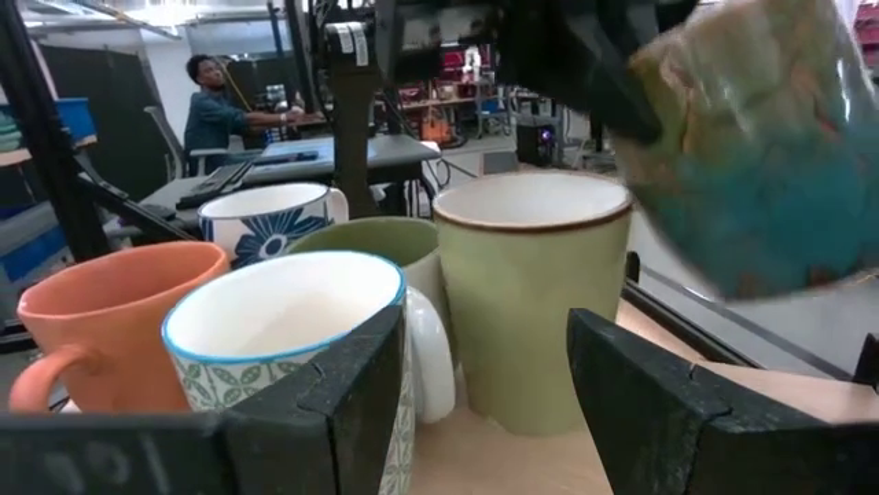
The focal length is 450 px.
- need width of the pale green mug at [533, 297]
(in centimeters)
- 7.5 cm.
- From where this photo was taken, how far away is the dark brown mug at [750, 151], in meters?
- 0.169 m.
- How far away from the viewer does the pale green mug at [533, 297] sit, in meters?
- 0.178 m.
